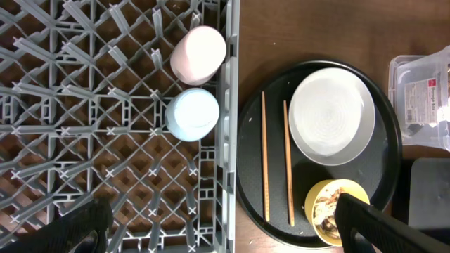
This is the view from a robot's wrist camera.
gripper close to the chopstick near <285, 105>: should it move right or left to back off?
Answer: Left
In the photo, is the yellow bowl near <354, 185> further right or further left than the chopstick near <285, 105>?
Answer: Right
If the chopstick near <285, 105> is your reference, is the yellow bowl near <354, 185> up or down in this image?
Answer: Down
